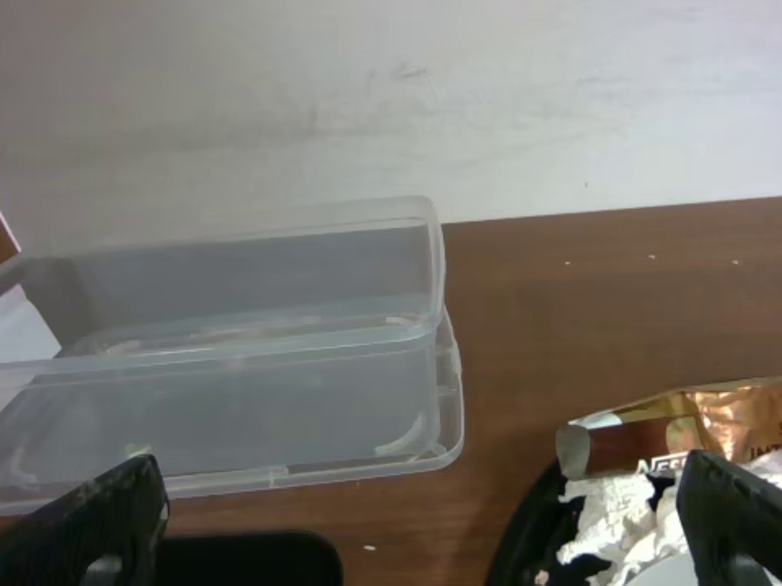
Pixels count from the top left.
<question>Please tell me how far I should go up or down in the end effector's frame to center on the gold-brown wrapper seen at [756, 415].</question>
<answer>Move 9.9 centimeters down.</answer>
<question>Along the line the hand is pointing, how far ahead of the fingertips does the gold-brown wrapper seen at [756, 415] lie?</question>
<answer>Around 14.0 centimeters to go.</answer>
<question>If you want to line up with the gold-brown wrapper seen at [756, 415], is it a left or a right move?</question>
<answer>Right for the gold-brown wrapper seen at [756, 415].</answer>
